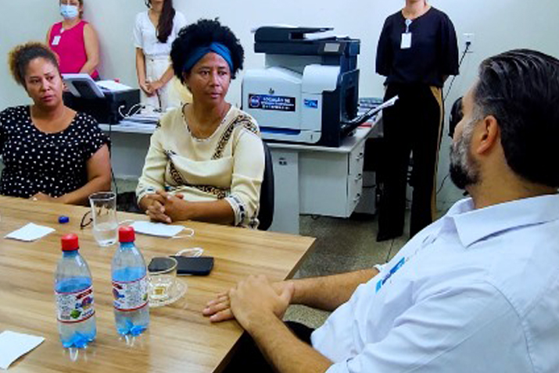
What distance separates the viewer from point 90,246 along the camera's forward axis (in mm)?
1522

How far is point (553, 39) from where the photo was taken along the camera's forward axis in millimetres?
3748

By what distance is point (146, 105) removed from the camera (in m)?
4.18

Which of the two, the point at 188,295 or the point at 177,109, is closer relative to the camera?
the point at 188,295

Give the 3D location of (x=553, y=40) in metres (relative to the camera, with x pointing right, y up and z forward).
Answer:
(1.79, 0.96, 3.75)

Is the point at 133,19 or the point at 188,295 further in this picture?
the point at 133,19

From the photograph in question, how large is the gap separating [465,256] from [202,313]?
0.55 metres

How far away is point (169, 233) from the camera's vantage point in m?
1.62

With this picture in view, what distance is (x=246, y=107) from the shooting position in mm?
2974

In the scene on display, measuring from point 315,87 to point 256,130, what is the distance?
0.88m

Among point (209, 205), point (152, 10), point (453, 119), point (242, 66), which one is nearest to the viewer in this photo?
point (453, 119)

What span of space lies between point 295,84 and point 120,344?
2013 millimetres

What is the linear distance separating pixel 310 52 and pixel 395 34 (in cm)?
85

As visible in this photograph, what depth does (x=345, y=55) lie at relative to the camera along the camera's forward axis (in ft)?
9.46

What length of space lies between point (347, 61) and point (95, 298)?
2081mm

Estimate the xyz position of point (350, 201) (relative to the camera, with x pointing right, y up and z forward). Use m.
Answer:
(0.38, -0.08, 3.06)

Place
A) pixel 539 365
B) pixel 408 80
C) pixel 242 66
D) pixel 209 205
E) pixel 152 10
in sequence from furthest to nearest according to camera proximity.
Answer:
1. pixel 152 10
2. pixel 408 80
3. pixel 242 66
4. pixel 209 205
5. pixel 539 365

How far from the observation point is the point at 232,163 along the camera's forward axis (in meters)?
1.98

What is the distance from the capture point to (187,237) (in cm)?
160

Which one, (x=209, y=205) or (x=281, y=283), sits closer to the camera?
(x=281, y=283)

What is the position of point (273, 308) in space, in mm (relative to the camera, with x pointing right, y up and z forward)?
(-14, -257, 1197)

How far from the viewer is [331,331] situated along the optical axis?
4.02 feet

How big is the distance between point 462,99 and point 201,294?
2.27 ft
